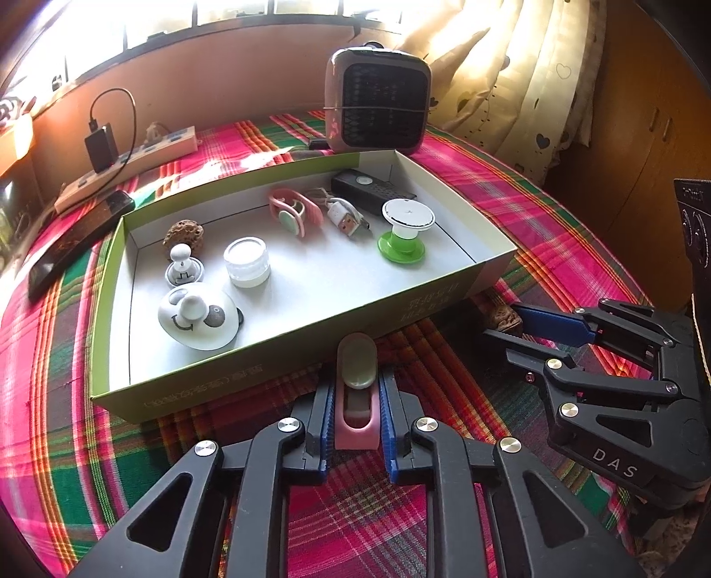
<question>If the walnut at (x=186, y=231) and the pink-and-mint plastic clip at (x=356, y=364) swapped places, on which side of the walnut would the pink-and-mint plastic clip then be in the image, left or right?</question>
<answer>left</answer>
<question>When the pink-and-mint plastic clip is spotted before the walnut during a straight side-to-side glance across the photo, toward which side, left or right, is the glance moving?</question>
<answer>left</answer>
